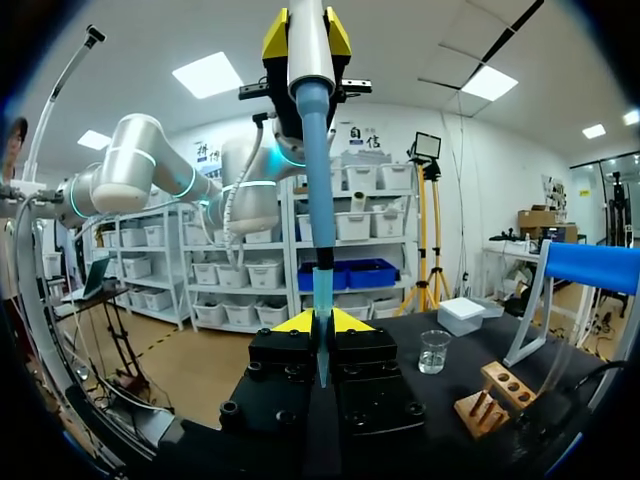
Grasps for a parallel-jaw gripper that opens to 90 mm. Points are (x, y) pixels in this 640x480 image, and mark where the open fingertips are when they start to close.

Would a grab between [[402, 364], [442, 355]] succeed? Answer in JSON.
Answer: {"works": false, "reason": "finger_hits_object"}

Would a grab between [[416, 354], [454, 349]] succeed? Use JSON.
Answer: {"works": true}

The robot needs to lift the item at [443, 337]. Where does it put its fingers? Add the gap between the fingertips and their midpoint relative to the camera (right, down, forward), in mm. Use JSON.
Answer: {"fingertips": [[414, 348], [453, 350]], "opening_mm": 88, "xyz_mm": [231, 245, 351]}

